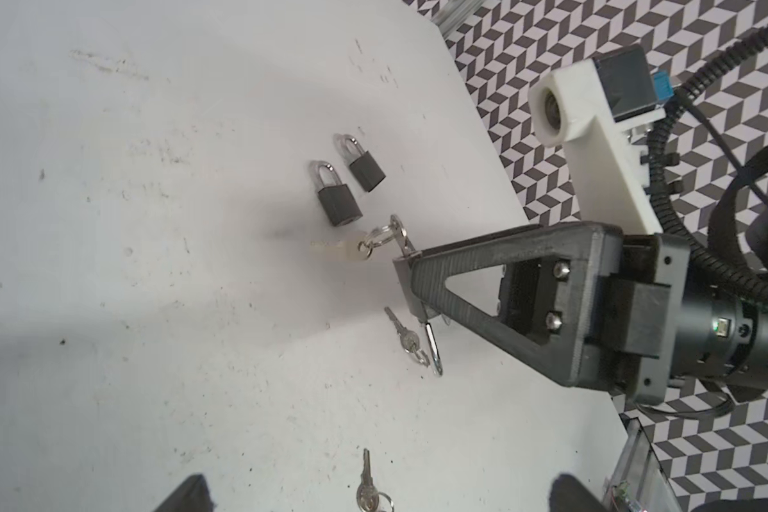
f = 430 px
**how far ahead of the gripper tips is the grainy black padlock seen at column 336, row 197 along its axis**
About 258 mm.

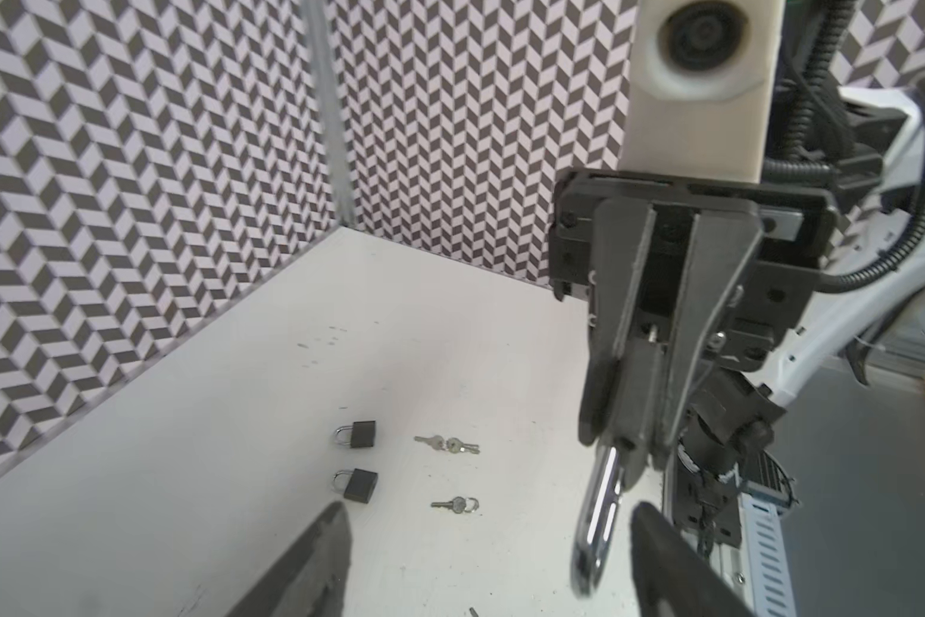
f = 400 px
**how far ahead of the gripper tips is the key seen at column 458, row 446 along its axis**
About 311 mm.

